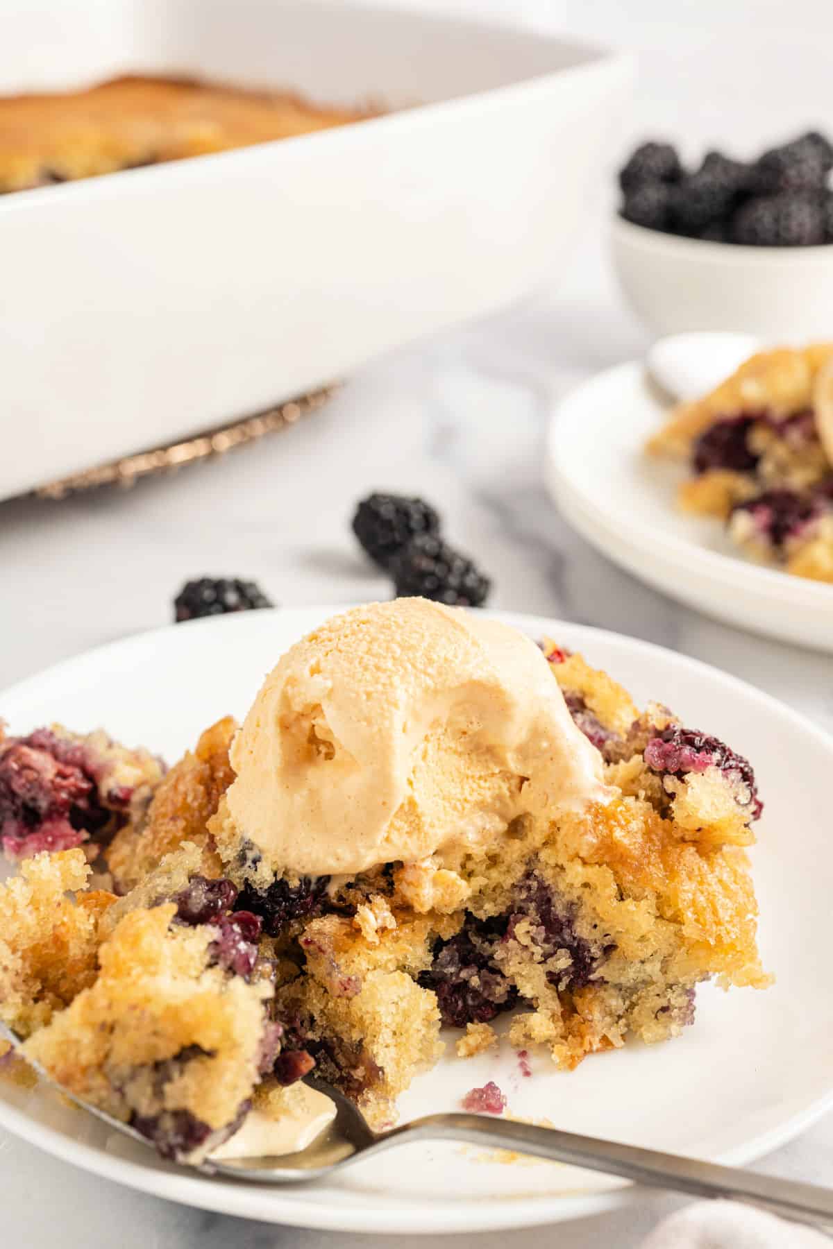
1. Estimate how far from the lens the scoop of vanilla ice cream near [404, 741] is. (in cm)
34.9
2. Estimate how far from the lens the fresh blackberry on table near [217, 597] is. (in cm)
47.0
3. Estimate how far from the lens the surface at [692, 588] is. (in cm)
48.2
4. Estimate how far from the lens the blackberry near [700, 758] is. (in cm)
35.5
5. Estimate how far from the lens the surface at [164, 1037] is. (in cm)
30.8
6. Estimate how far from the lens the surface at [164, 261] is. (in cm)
50.3
